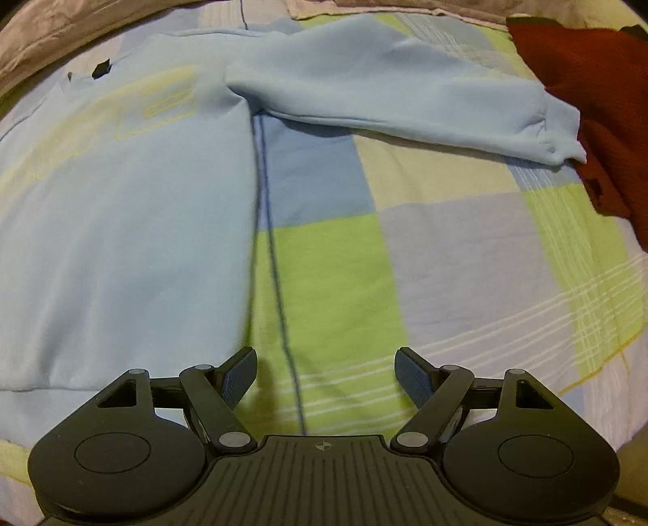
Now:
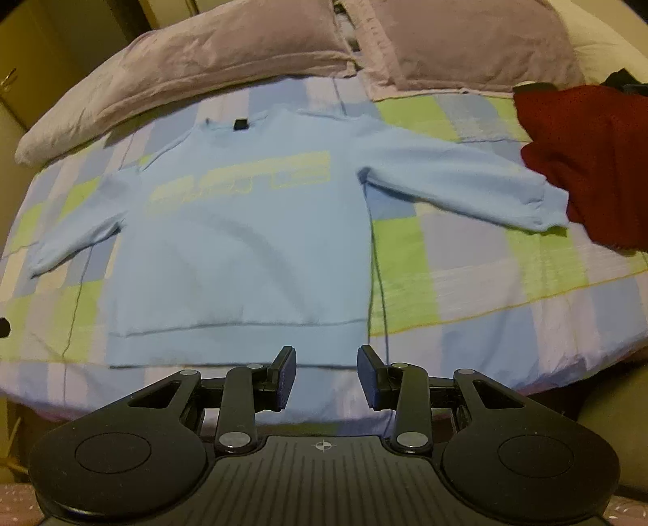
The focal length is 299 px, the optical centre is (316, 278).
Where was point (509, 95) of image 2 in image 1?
[502, 27]
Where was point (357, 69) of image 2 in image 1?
out of view
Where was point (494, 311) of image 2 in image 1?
hidden
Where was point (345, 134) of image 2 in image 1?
[242, 63]
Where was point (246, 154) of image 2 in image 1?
[88, 122]
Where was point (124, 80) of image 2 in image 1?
out of view
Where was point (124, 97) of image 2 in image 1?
out of view
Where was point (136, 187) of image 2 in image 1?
out of view
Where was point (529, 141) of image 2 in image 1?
[542, 85]
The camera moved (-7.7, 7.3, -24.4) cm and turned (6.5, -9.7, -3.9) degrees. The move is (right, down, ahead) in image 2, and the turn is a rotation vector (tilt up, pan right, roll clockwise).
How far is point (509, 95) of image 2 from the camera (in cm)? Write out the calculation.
Match in image 1: (502, 27)
Lens distortion: too large to triangulate
Depth ≈ 54.8 cm
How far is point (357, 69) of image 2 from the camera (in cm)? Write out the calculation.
Match in image 1: out of view, so can't triangulate
Depth ≈ 61.9 cm
